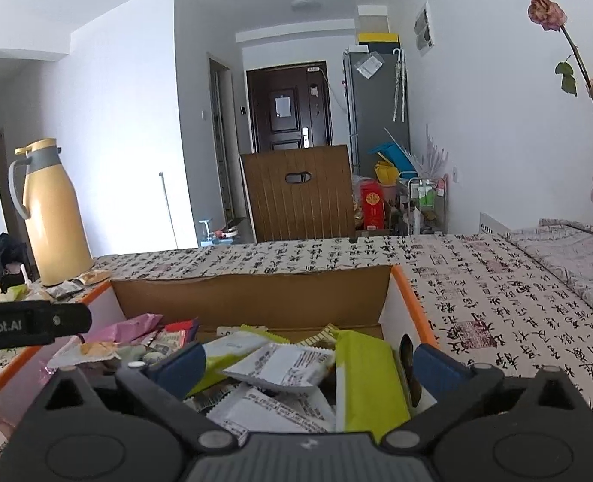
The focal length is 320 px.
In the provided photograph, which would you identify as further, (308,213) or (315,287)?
(308,213)

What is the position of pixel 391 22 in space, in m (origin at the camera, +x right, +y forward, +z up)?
(0.960, 2.716, 2.366)

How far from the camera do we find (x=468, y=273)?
1.336 ft

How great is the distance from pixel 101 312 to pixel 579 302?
0.588 meters

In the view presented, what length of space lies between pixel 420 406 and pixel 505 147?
123.8 cm

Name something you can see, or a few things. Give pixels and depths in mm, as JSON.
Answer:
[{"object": "white snack packet", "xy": [284, 368], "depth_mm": 194}, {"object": "lime-green packet", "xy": [368, 381], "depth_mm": 174}]

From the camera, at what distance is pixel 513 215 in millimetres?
1019

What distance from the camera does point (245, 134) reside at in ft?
13.916

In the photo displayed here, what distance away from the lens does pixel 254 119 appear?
177.53 inches

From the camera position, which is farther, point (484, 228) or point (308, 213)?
point (484, 228)

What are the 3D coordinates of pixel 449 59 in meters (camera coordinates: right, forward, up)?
(0.840, 1.442, 1.047)

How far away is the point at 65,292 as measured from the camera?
0.463 metres

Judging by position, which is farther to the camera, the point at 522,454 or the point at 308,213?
the point at 308,213

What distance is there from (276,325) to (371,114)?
280.2 cm

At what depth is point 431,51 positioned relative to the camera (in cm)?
171.3

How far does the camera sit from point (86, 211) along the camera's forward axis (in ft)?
9.276

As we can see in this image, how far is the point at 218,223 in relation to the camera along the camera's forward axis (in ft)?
10.991

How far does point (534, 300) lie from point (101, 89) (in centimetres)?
341.5
